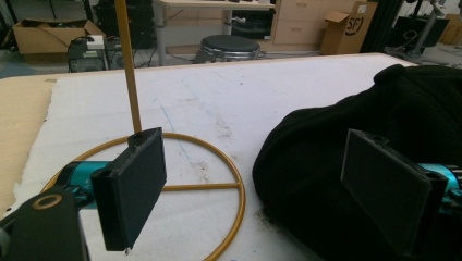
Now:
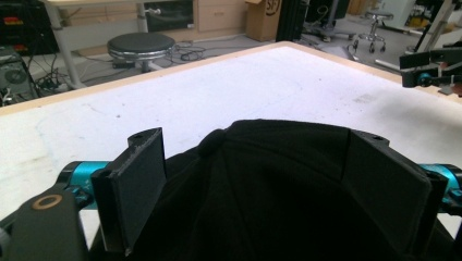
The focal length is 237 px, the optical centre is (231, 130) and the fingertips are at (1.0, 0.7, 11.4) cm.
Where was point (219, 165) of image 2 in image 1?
[406, 82]
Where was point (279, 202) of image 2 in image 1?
out of view
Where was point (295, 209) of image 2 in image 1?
out of view
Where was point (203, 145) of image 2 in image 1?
[381, 75]
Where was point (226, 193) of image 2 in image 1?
[421, 94]
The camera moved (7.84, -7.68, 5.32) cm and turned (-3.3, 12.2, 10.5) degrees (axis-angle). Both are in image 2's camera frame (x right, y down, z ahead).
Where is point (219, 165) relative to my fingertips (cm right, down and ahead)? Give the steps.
Match in image 1: (406, 82)
Lens distortion: small
Corrected for the turn = (406, 82) rotated by (3.3, -12.2, -10.5) degrees = (329, 50)
Parallax in y = 50 - 165 = -115 px
Pixels from centre = 50 - 130 = -80 px
Depth = (focal length · move down - pixels from centre · move ahead) / parallax = (237 · (-7.68) - (-80) · 5.32) / (-115) = (-1820.16 - (-425.6)) / (-115) = -1394.56 / (-115) = 12.1 cm
Right of the camera = (x - centre x) · depth / focal length = (219 - 231) · 12.1 / 237 = -0.6 cm
Down from the camera = (y - centre y) · depth / focal length = (165 - 130) · 12.1 / 237 = 1.8 cm
Offset = (right, down, depth) - fingertips = (-0.6, 1.8, 12.1) - (1.0, 0.7, 11.4) = (-1.6, 1.1, 0.7) cm
Between the fingers? maybe
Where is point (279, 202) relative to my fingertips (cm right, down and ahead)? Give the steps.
Match in image 1: out of view, so can't triangulate
Estimated depth ≈ 10.2 cm
Right of the camera = (x - centre x) · depth / focal length = (279 - 231) · 10.2 / 237 = 2.1 cm
Down from the camera = (y - centre y) · depth / focal length = (202 - 130) · 10.2 / 237 = 3.1 cm
Offset = (right, down, depth) - fingertips = (2.1, 3.1, 10.2) - (1.0, 0.7, 11.4) = (1.1, 2.4, -1.2) cm
Between the fingers? no
